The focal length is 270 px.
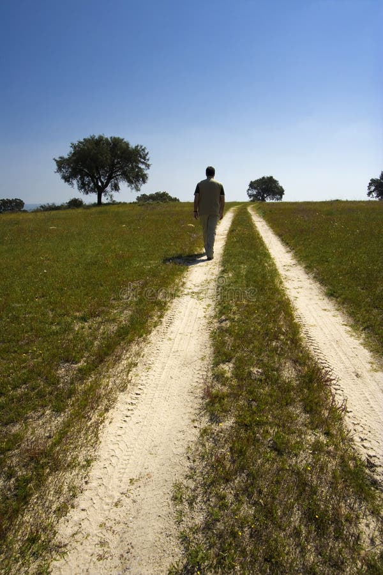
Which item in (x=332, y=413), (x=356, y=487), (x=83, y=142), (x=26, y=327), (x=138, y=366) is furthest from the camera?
(x=83, y=142)

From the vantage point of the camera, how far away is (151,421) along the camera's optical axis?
4.14 m

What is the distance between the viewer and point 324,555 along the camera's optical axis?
8.42 feet

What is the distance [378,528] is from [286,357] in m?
2.88

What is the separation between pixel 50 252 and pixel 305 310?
13.7 metres

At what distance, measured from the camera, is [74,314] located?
24.8 ft

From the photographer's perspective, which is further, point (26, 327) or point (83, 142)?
point (83, 142)

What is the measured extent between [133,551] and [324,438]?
8.81ft

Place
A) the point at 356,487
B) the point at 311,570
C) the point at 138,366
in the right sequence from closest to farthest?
the point at 311,570 < the point at 356,487 < the point at 138,366

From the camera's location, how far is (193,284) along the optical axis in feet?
31.4

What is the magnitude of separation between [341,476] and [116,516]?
8.63 feet

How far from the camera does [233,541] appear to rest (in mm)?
2674

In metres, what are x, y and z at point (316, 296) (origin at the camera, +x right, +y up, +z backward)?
(3.98, -0.27, -8.65)

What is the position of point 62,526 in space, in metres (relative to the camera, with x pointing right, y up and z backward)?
(-1.36, -2.51, -2.85)

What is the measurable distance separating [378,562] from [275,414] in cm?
176

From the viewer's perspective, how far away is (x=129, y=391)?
15.5ft

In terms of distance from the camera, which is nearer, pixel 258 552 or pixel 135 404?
pixel 258 552

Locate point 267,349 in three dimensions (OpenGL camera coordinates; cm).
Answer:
(160, -129, -568)

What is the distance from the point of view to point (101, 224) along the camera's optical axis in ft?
84.4

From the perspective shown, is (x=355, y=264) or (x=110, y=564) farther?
(x=355, y=264)

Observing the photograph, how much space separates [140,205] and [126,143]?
14.6 metres

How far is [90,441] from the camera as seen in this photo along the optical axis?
3785 millimetres

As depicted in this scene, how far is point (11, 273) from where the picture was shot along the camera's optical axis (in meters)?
11.5
